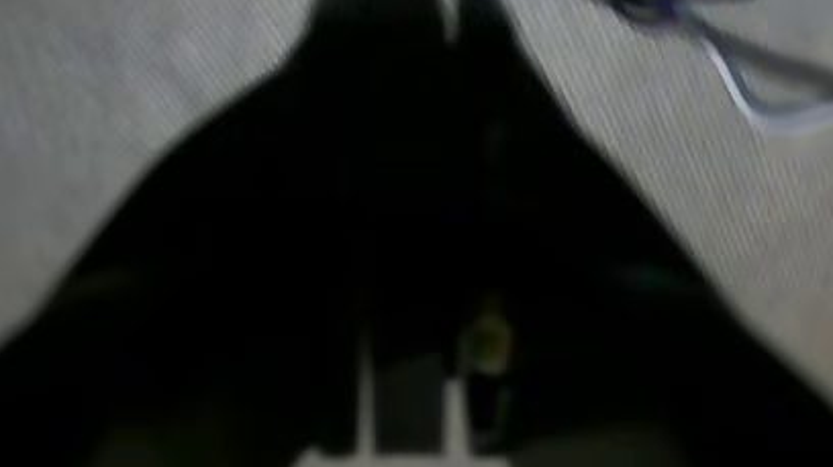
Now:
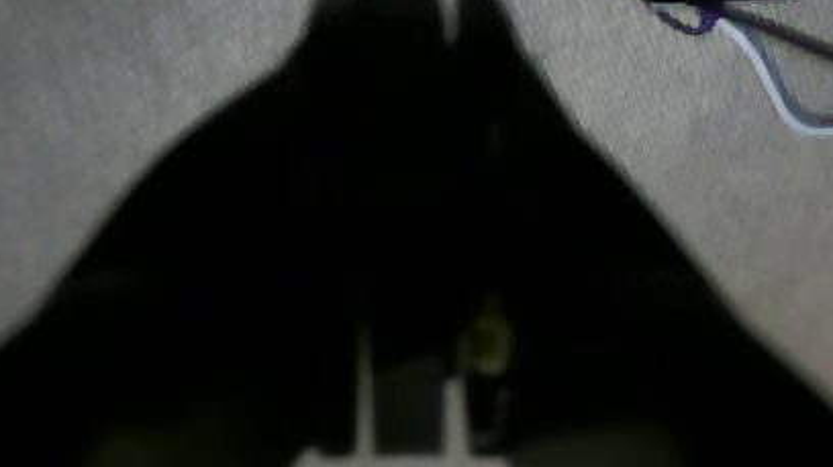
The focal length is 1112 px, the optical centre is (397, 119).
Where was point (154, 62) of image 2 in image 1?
[112, 59]
